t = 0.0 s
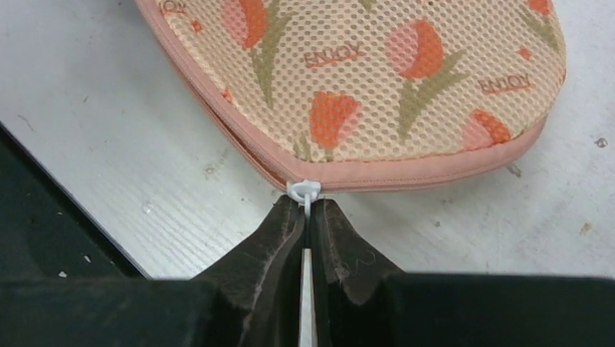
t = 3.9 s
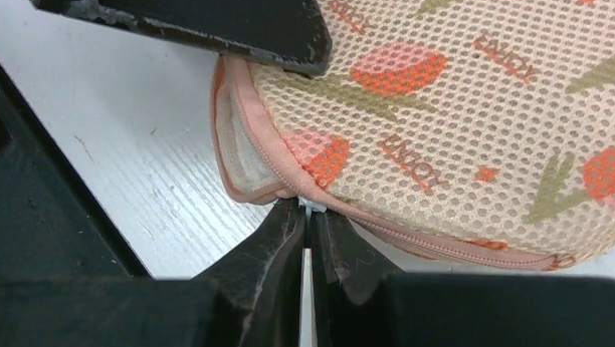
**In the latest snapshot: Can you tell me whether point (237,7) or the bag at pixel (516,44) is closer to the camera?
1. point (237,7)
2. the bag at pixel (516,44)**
1. point (237,7)

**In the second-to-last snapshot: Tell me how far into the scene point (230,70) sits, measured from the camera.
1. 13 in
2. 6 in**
2. 6 in

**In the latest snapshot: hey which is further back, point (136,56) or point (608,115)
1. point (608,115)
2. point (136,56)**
2. point (136,56)

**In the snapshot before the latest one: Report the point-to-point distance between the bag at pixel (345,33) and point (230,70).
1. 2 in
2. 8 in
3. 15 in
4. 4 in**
1. 2 in

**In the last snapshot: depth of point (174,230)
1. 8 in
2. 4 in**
1. 8 in

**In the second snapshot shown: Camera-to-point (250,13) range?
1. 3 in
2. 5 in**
2. 5 in

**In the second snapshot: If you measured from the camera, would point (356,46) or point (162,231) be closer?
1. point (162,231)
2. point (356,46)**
2. point (356,46)

